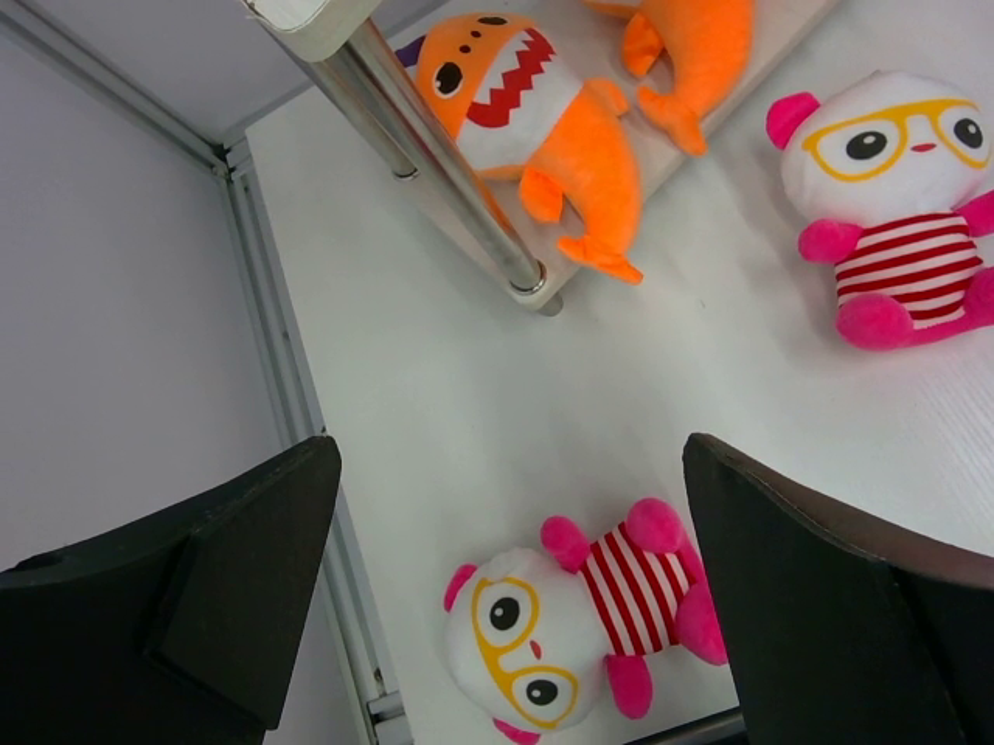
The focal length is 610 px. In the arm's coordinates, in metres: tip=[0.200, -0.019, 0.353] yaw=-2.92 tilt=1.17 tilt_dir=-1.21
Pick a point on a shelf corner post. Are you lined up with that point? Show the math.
Shelf corner post: pixel (451, 187)
Where the gripper would land if lowered vertically: (644, 511)
Offset right in the image ≈ -0.073 m
Offset up in the image ≈ 0.160 m
Image right, in the arm's axes = (cos(yaw), sin(yaw)) = (cos(-2.92), sin(-2.92)) = (-0.976, -0.220)
Image up, in the arm's axes = (-sin(yaw), cos(yaw)) = (0.220, -0.976)
Move = offset right × image right + offset up × image up = -0.073 × (-0.976, -0.220) + 0.160 × (0.220, -0.976) = (0.106, -0.140) m
New position = tip + move = (0.200, -0.019) + (0.106, -0.140) = (0.306, -0.159) m
Length of the move = √(0.106² + (-0.140)²) = 0.176 m
Lined up (within 0.02 m)? 0.176 ≥ 0.02, so no
